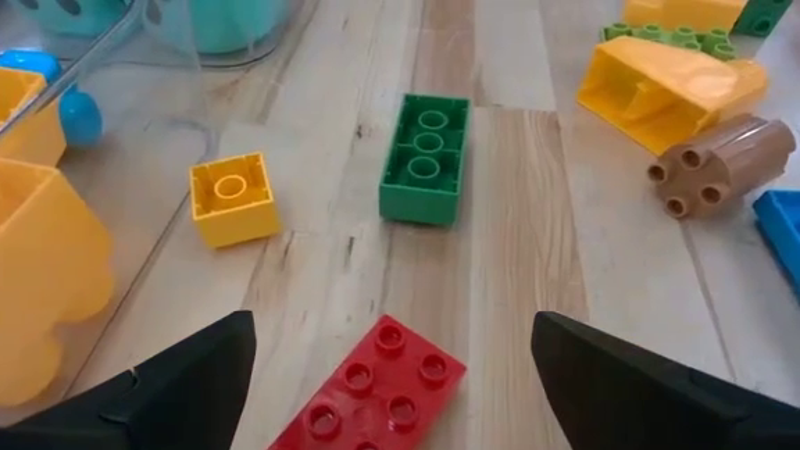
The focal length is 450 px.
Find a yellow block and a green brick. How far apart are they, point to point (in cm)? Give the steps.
Yellow block: at (234, 202), depth ≈ 18.6 cm
Green brick: at (421, 182), depth ≈ 18.6 cm
Gap across the image ≈ 7.8 cm
Depth gap = 18.6 - 18.6 = 0.0 cm
Straight-line distance = √(gap across the image² + depth gap²) = √(7.8² + 0.0²) = 7.8 cm
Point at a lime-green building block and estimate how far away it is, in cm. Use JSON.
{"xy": [711, 42], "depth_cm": 23.4}
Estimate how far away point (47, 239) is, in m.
0.134
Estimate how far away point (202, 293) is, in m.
0.181
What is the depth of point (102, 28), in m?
0.295
